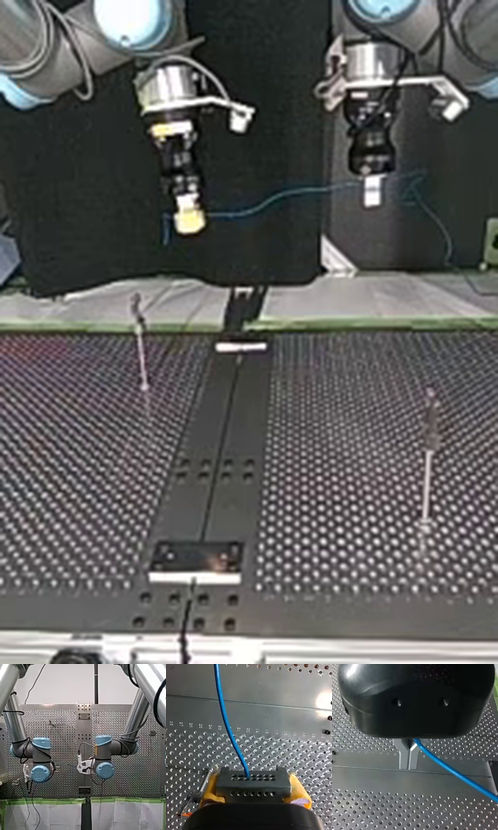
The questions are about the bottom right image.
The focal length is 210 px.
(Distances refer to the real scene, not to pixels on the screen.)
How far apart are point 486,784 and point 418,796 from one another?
17.4cm

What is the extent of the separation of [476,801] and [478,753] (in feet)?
0.501

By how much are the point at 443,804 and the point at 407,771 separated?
0.121 metres

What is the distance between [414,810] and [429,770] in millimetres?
121

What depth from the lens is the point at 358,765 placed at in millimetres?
534

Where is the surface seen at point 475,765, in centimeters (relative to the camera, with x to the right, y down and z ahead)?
(15.9, 4.9, 57.6)

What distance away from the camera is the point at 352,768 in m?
0.527

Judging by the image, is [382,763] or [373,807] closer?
[373,807]

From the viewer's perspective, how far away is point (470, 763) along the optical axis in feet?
1.901

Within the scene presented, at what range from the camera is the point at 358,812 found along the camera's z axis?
17.65 inches

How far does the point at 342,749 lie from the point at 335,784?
11.4cm

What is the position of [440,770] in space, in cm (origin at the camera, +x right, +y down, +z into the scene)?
(6.5, 6.0, 55.3)

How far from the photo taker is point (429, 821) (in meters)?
0.456

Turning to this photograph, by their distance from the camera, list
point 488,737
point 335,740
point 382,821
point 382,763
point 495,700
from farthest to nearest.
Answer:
point 495,700 → point 488,737 → point 335,740 → point 382,763 → point 382,821

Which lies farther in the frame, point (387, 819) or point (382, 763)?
point (382, 763)

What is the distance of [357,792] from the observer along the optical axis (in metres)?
0.481

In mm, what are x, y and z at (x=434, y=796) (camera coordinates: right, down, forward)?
(46, 117, 499)

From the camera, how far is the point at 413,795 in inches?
19.58

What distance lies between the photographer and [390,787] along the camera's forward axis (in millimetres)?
501

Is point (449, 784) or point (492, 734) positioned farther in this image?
point (492, 734)

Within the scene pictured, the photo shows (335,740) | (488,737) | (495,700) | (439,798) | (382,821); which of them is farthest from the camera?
(495,700)

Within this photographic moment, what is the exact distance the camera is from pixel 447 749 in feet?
1.986

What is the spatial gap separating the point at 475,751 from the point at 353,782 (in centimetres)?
34.6
